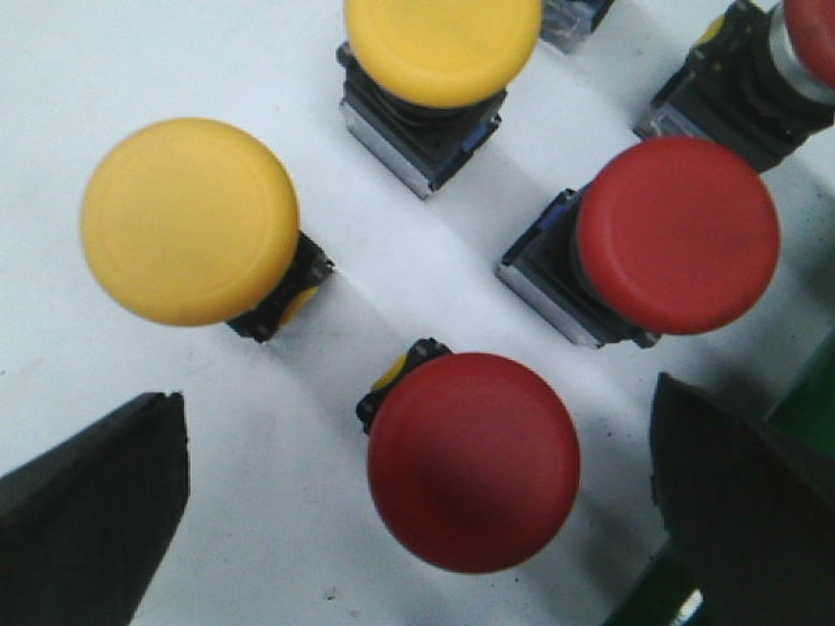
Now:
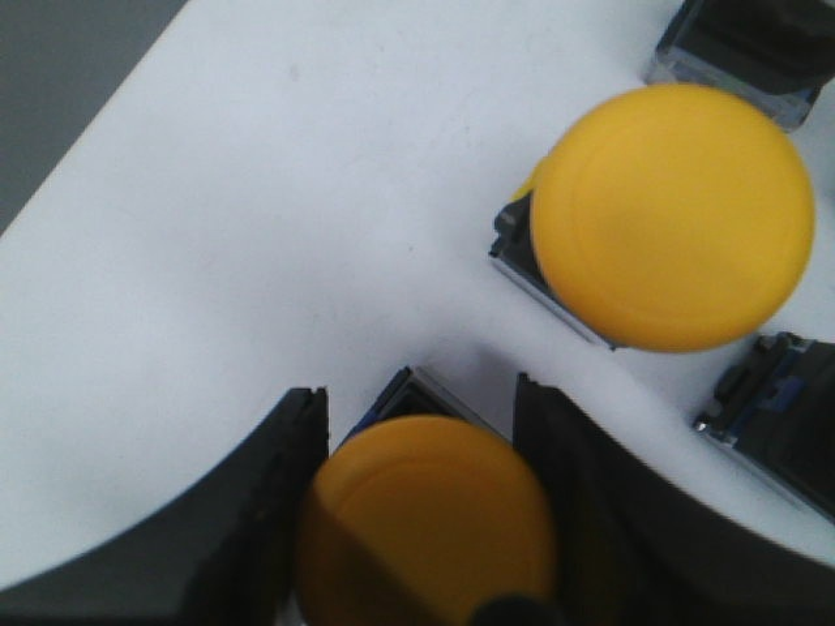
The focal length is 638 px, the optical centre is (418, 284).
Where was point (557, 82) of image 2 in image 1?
out of view
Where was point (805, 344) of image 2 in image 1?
[576, 192]
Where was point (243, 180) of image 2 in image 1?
[130, 32]
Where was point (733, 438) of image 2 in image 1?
[515, 259]
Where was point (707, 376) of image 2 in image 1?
[512, 234]
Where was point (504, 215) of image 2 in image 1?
[341, 46]
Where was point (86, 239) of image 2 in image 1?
out of view
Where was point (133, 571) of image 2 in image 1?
on the gripper
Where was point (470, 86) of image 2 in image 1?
out of view
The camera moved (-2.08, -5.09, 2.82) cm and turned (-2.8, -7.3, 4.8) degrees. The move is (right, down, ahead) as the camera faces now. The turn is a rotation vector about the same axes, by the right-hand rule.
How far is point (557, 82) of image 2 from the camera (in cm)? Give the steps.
In image 1: out of view, so can't triangulate
Depth by eye ≈ 16.7 cm
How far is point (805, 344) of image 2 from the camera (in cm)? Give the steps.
In image 1: (576, 192)
Lens distortion: small
With the camera's turn undone = (576, 192) rotated by (2.8, 7.3, -4.8) degrees = (657, 138)
Parallax in y = 138 - 344 = -206 px
Pixels from centre = 138 - 284 = -146 px
Depth = (focal length · move down - pixels from centre · move ahead) / parallax = (638 · (-5.09) - (-146) · 2.82) / (-206) = (-3247.42 - (-411.72)) / (-206) = -2835.7 / (-206) = 13.8 cm
